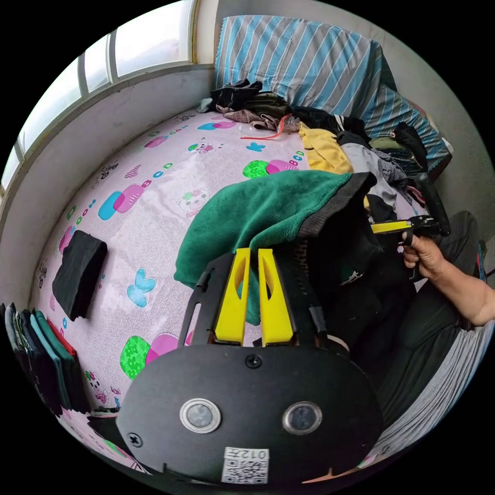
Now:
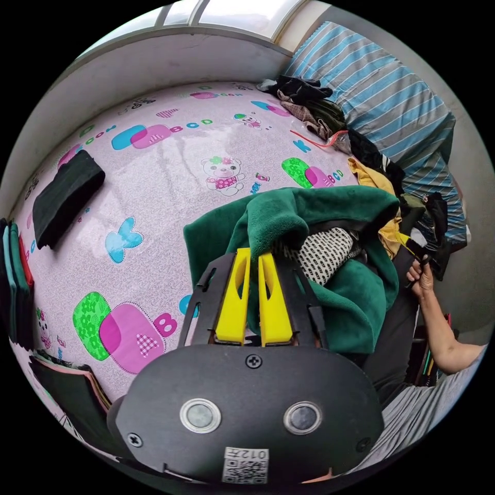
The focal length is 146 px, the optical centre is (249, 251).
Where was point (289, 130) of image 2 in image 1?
[240, 138]
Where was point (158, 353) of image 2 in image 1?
hidden
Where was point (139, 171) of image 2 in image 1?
[132, 231]
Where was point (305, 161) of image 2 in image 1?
[263, 159]
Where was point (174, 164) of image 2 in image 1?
[156, 213]
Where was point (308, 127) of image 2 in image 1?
[255, 126]
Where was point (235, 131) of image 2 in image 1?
[194, 163]
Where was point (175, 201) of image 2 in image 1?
[169, 243]
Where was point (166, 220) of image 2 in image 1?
[168, 260]
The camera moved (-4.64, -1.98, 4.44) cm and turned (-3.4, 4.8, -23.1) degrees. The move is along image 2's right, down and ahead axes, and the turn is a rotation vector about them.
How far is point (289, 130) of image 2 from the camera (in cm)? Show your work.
Same point in image 1: (240, 138)
Lens distortion: too large to triangulate
Estimated depth ≈ 48.8 cm
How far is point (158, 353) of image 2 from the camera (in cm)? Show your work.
Same point in image 1: hidden, so can't triangulate
Estimated depth ≈ 18.5 cm
